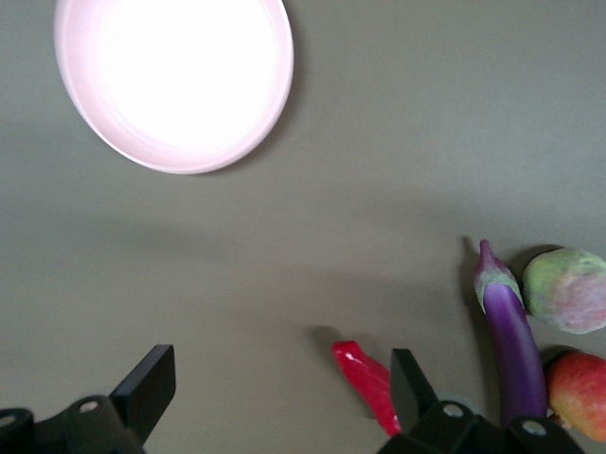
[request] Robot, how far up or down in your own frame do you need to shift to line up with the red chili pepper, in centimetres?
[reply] 9.2 down
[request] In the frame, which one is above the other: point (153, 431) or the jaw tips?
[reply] the jaw tips
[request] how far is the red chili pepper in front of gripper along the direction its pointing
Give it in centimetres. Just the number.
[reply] 18.2
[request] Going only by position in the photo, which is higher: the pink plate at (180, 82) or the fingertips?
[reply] the pink plate at (180, 82)
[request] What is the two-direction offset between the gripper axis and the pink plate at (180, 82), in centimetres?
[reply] 10.5 to the left and 18.3 up
